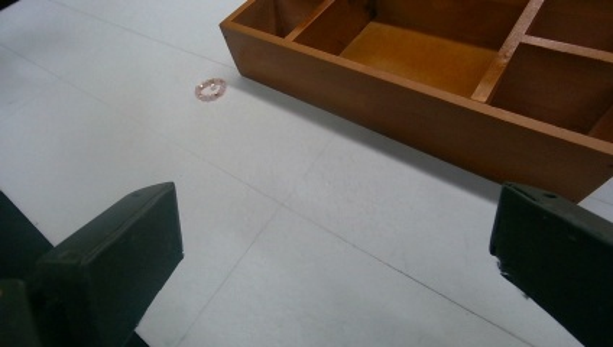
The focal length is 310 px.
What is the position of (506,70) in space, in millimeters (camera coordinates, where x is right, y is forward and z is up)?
(115, 178, 60)

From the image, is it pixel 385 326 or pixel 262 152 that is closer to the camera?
pixel 385 326

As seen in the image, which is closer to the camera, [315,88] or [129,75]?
[315,88]

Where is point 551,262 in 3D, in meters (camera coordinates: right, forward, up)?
(0.057, 0.072, -0.020)

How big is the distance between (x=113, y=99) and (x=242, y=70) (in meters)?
0.131

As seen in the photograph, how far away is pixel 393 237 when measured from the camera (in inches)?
7.21

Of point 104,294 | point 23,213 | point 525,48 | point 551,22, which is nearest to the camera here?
point 104,294

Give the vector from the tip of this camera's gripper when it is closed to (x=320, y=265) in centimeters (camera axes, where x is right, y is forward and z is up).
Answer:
(0.0, 6.9, -4.4)

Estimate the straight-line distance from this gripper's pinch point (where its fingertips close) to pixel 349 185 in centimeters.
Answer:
9.6

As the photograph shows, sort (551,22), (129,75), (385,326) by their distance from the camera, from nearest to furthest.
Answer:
(385,326) < (551,22) < (129,75)

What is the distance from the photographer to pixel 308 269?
0.594ft

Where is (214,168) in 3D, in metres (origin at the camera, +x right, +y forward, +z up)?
(-0.067, 0.232, 0.004)

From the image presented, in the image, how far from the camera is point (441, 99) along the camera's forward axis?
0.167 m

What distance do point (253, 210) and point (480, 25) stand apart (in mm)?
226

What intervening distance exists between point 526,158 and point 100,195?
28.3 centimetres

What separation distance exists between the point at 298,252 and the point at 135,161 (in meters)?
0.157

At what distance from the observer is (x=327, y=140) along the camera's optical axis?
0.751 ft

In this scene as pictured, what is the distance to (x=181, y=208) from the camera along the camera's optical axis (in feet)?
0.715

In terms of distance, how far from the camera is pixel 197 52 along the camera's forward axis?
1.038 ft

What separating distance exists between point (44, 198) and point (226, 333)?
0.191 meters

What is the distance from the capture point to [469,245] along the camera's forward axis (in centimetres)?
17.4

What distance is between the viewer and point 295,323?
0.547ft

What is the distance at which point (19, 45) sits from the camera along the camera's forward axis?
38.2 centimetres

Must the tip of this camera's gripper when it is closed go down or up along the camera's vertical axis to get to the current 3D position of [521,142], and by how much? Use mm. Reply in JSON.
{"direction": "up", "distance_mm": 24}

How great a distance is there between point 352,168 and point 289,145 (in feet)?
0.165

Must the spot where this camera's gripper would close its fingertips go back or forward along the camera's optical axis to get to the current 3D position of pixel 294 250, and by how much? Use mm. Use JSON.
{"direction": "forward", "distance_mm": 76}
